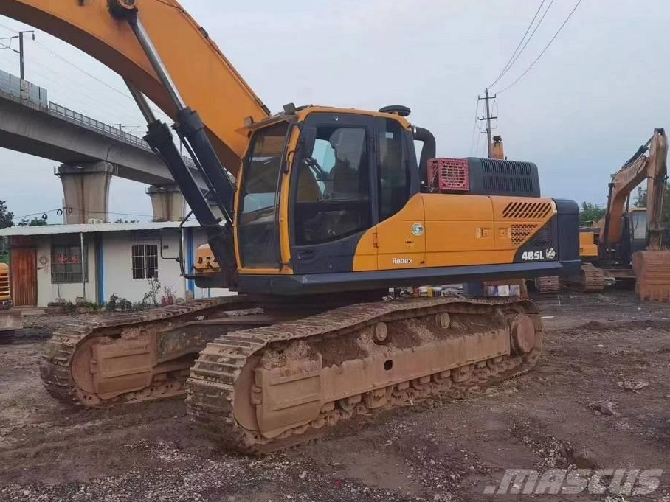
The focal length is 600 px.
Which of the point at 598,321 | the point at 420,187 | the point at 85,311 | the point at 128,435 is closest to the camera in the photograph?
the point at 128,435

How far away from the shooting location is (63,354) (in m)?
5.97

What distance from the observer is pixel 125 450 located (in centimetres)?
500

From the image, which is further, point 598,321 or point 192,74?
point 598,321

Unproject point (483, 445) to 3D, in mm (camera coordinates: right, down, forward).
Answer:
(1250, 1637, 5023)

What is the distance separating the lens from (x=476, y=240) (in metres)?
6.57

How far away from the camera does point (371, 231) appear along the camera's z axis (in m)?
5.73

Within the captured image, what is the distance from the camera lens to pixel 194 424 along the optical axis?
5.48m

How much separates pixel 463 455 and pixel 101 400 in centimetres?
375

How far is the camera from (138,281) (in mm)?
19614

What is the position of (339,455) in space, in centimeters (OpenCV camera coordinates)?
(4, 166, 482)

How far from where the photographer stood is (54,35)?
5.50 m

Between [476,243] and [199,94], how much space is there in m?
3.34

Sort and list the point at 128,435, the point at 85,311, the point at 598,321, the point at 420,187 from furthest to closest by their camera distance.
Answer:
the point at 85,311
the point at 598,321
the point at 420,187
the point at 128,435

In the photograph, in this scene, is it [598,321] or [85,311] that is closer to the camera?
[598,321]

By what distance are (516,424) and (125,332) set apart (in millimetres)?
4081

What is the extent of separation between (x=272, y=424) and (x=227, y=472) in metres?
0.50

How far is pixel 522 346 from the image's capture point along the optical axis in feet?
25.8

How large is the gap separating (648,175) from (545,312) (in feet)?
18.9

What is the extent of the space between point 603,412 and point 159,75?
546cm

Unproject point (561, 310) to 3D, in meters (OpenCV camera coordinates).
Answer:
(5.71, 1.51, 15.06)

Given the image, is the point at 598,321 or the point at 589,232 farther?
the point at 589,232

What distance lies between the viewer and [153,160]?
37007 mm
